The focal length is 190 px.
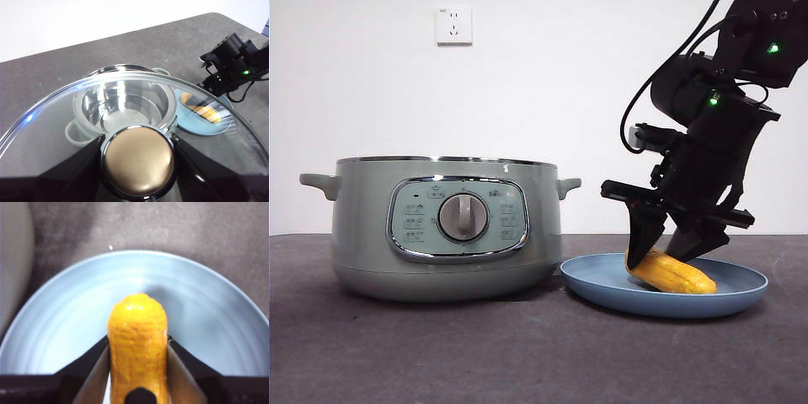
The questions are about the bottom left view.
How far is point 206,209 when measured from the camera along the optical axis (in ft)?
0.532

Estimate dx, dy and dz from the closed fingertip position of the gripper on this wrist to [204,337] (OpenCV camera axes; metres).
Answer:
(0.049, 0.000, 0.006)

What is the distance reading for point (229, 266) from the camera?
0.150 meters

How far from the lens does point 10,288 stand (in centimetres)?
13.7

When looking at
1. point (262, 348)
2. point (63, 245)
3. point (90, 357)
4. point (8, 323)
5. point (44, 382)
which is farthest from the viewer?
point (63, 245)

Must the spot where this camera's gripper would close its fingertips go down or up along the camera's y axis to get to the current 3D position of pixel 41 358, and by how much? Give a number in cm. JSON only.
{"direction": "down", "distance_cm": 2.0}

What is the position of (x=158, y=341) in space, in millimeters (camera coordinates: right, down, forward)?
(12, 22, 105)

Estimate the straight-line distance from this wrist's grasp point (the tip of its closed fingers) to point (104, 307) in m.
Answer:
0.041

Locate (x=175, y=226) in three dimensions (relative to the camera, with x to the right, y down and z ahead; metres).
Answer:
(0.032, -0.065, 0.164)

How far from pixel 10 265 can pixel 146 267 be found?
96mm

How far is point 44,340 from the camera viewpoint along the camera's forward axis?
155 mm

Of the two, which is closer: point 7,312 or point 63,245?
point 7,312

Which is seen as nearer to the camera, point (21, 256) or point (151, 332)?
point (151, 332)

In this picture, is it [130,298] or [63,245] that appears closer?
[130,298]

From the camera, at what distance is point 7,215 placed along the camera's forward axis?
0.425 ft

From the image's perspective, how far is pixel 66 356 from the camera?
0.155m

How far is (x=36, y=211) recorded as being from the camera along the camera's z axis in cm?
19.2

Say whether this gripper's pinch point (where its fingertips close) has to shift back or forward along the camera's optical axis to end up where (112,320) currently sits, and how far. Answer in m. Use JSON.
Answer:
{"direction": "back", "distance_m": 0.023}

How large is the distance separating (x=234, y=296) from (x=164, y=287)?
0.159 ft

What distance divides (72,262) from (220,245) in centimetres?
12.8

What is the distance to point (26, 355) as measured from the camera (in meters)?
0.152

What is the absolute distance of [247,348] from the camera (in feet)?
0.425

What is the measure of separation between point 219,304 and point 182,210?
0.293ft

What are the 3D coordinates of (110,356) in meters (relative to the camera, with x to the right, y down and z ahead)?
(-0.017, 0.033, 0.115)

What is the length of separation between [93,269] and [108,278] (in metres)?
0.014

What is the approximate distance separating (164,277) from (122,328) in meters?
0.060

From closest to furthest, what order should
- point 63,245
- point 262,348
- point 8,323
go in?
point 262,348
point 8,323
point 63,245
